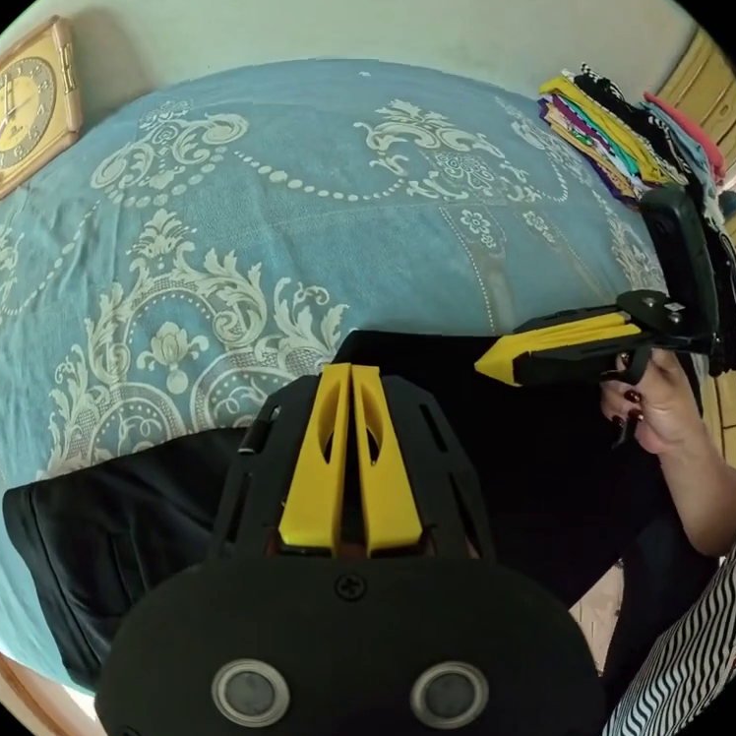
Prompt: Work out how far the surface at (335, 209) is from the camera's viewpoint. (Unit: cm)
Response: Depth: 32 cm.

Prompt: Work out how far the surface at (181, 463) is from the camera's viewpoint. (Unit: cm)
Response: Depth: 19 cm.

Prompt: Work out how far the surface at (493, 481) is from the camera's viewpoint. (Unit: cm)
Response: Depth: 24 cm.

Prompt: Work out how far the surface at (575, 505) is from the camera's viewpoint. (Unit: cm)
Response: Depth: 25 cm.

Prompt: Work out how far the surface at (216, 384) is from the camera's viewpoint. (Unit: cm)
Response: Depth: 24 cm.

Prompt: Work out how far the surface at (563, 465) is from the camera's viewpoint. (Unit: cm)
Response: Depth: 26 cm.

